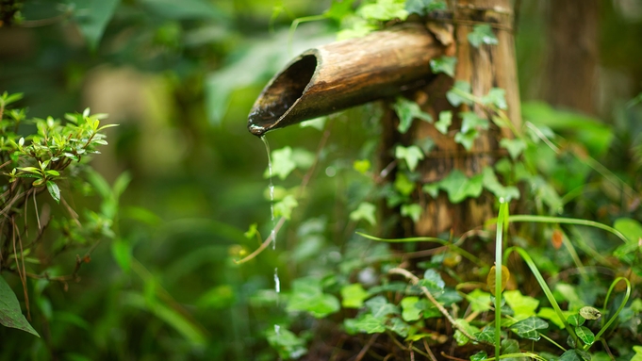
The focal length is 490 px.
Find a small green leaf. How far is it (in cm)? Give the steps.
Position in the image: (311, 298)
Edge pixels: (292, 289), (338, 309)
Apparent size = √((338 - 292)² + (309 - 289)²) = 50 px
True size ≈ 6.9 cm
Distance = focal length · true size / apparent size = 490 · 6.9 / 50 = 67.6 cm
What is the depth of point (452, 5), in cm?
64.3
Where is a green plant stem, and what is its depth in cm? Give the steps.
Position in the image: (426, 240)
Edge pixels: (356, 232), (481, 260)
Apparent size = √((481 - 356)² + (260 - 232)²) = 128 px
True size ≈ 17.4 cm
Distance = focal length · true size / apparent size = 490 · 17.4 / 128 = 66.6 cm
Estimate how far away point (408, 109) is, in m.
0.65
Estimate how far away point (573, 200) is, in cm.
84.7
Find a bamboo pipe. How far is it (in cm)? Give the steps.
Position in the image: (346, 75)
Edge pixels: (248, 117), (436, 41)
Apparent size = √((436 - 248)² + (117 - 41)²) = 203 px
True size ≈ 24.1 cm
Distance = focal length · true size / apparent size = 490 · 24.1 / 203 = 58.2 cm
